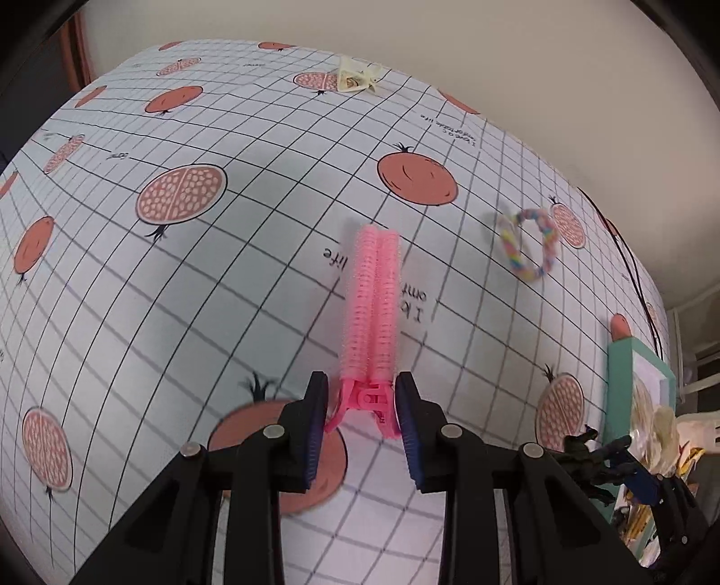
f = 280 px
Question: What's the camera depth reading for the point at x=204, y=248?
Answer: Somewhere near 14.4cm.

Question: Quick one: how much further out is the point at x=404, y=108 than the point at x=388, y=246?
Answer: 10.1cm.

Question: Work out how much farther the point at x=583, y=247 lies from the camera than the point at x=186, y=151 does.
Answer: 7.0cm farther.

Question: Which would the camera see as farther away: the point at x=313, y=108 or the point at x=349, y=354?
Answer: The more distant is the point at x=313, y=108.

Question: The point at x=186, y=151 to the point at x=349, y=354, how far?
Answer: Close to 20.7cm.

